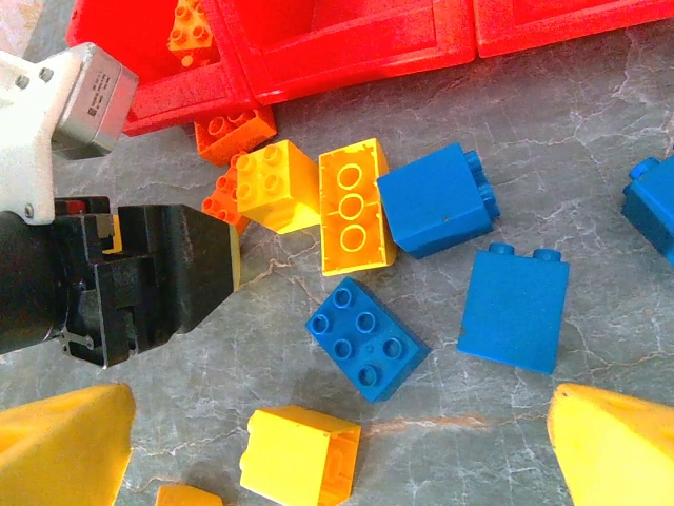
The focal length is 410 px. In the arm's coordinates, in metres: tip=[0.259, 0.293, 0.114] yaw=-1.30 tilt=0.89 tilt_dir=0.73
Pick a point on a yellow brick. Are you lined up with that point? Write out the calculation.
Yellow brick: at (298, 461)
Spot straight below the gripper: (452, 394)
Gap right in the picture ≈ -0.055 m
Gap up in the picture ≈ -0.026 m
Picture right, in the arm's axes = (cos(yaw), sin(yaw)) = (cos(-1.30), sin(-1.30)) = (0.267, -0.964)
Picture up, in the arm's axes = (-sin(yaw), cos(yaw)) = (0.964, 0.267)
Move = gap right * picture right + gap up * picture up = -0.055 * (0.267, -0.964) + (-0.026) * (0.964, 0.267) = (-0.040, 0.046) m
New position = tip + move = (0.259, 0.293) + (-0.040, 0.046) = (0.219, 0.339) m
Length of the move = sqrt((-0.040)^2 + 0.046^2) = 0.061 m
Lined up (within 0.02 m)? 0.061 >= 0.02, so no
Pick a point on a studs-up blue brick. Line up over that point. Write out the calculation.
Studs-up blue brick: at (361, 336)
Spot straight below the gripper: (452, 394)
Gap right in the picture ≈ -0.032 m
Gap up in the picture ≈ 0.023 m
Picture right, in the arm's axes = (cos(yaw), sin(yaw)) = (cos(-1.30), sin(-1.30)) = (0.267, -0.964)
Picture up, in the arm's axes = (-sin(yaw), cos(yaw)) = (0.964, 0.267)
Move = gap right * picture right + gap up * picture up = -0.032 * (0.267, -0.964) + 0.023 * (0.964, 0.267) = (0.014, 0.037) m
New position = tip + move = (0.259, 0.293) + (0.014, 0.037) = (0.273, 0.330) m
Length of the move = sqrt(0.014^2 + 0.037^2) = 0.040 m
Lined up before moving (within 0.02 m)? 0.040 >= 0.02, so no
